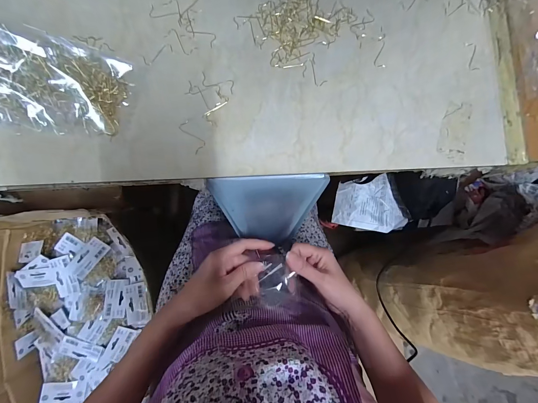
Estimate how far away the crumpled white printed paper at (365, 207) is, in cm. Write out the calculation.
Opposite edges: (331, 218), (408, 218)
Real size ≈ 17.7 cm
Size in pixels = 408 - 331 = 77 px
Focal length ≈ 260 px
Distance from the camera = focal length × real size / size in pixels = 260 × 17.7 / 77 = 59.8 cm
